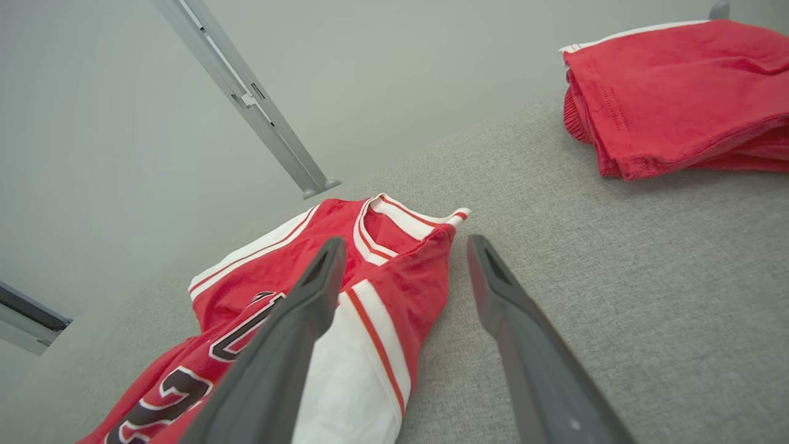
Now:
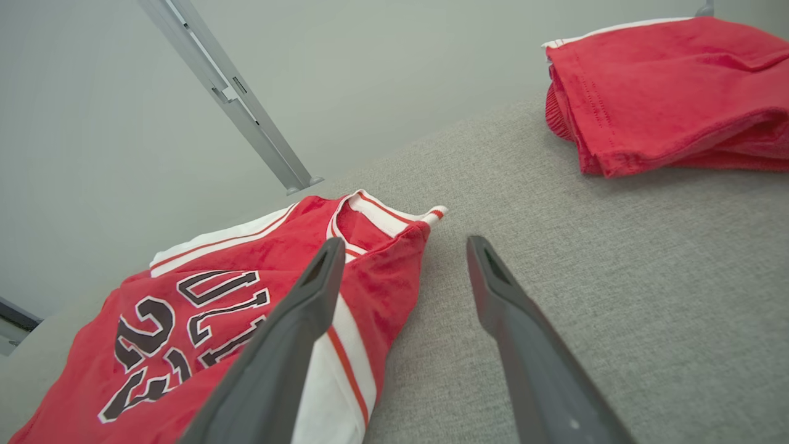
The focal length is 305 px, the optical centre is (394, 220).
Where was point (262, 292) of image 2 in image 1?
hidden
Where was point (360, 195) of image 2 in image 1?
[381, 198]
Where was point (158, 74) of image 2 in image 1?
[179, 81]
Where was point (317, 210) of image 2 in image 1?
[339, 213]
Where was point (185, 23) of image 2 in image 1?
[201, 27]
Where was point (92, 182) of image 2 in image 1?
[115, 186]
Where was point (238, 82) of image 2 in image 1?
[256, 89]
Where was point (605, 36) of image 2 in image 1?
[622, 40]
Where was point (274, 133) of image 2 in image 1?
[290, 136]
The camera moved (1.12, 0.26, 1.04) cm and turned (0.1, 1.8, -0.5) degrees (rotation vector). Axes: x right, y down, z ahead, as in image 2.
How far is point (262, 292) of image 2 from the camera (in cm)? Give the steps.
Match in image 1: hidden, so can't triangulate
Estimated depth ≈ 22.3 cm
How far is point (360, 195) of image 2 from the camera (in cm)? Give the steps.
Match in image 1: (381, 198)
Lens distortion: small
Corrected for the turn = (381, 198) rotated by (-0.1, -1.8, 0.5) degrees = (372, 198)
Disparity in x = 372 - 360 = 12 px
Pixels from centre = 372 - 394 = -22 px
Depth = (focal length × move right - pixels from centre × move ahead) / disparity = (305 × 1.12 - (-22) × 1.04) / 12 = (341.6 - (-22.88)) / 12 = 364.48 / 12 = 30.4 cm
